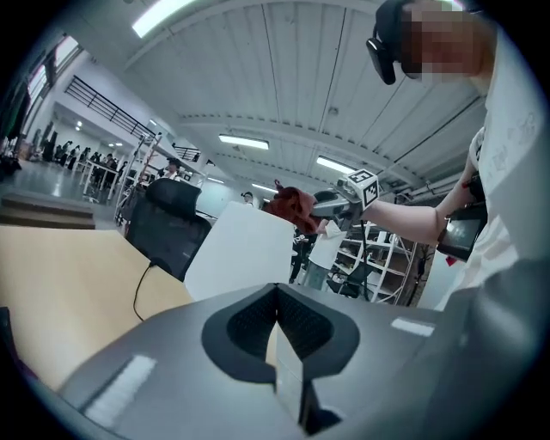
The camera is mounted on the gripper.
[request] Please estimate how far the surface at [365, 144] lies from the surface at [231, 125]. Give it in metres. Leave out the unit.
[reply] 2.57
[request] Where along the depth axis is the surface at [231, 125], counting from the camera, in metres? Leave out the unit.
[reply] 2.24
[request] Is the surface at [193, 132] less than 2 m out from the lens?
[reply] No.
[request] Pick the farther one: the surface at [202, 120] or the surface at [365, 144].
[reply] surface at [202, 120]
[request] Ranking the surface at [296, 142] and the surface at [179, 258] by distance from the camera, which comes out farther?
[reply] surface at [296, 142]
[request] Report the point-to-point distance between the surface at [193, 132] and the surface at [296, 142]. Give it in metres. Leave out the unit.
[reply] 3.00
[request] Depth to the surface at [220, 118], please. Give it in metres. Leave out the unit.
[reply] 2.27
